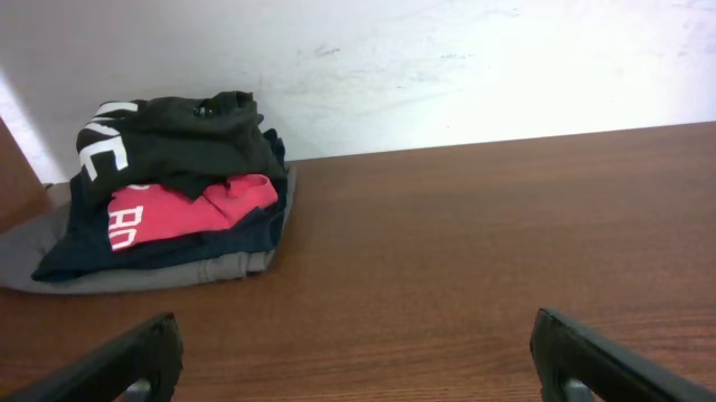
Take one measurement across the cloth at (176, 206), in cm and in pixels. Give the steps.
True size ≈ 15.9 cm
Opposite edges: (110, 220), (273, 188)
Size in pixels = √((273 − 110)² + (220 − 188)²) = 166 px
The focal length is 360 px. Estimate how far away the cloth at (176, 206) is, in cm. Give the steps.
Distance from the camera = focal length × true size ÷ size in pixels = 360 × 15.9 ÷ 166 = 34.5 cm
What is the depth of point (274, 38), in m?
0.531
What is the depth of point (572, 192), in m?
0.456
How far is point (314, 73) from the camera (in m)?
0.557
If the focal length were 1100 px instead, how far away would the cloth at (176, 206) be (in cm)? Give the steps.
Distance from the camera = focal length × true size ÷ size in pixels = 1100 × 15.9 ÷ 166 = 105.4 cm
